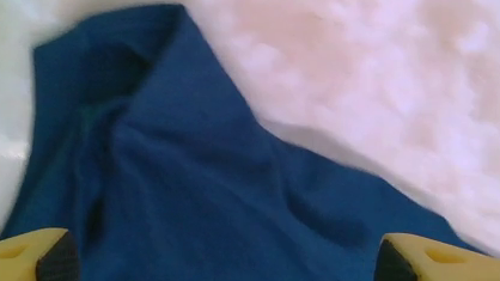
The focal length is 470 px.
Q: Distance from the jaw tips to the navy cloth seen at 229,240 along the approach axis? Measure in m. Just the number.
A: 0.101
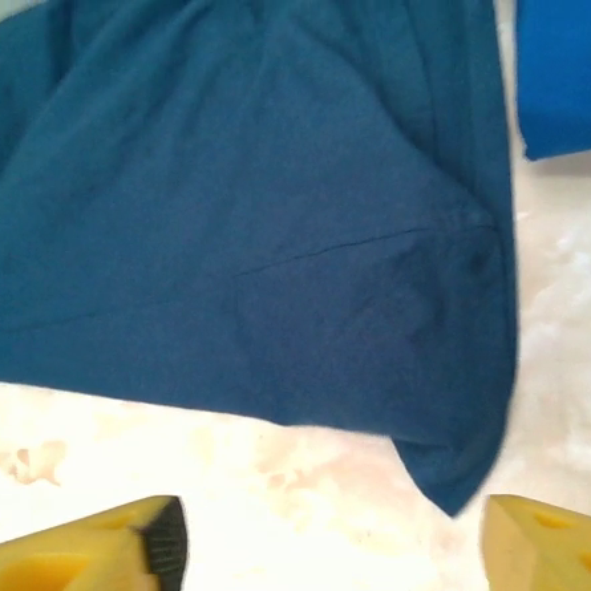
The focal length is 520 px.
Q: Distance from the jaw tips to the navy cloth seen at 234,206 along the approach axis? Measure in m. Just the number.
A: 0.234
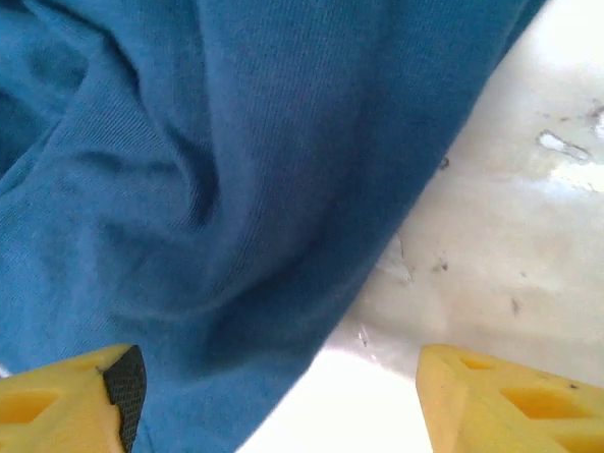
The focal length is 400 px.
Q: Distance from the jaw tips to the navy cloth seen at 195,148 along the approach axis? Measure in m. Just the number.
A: 0.031
